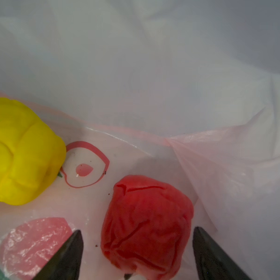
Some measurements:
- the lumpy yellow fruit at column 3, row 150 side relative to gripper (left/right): left
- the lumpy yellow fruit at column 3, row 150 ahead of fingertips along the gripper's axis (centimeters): 3.1
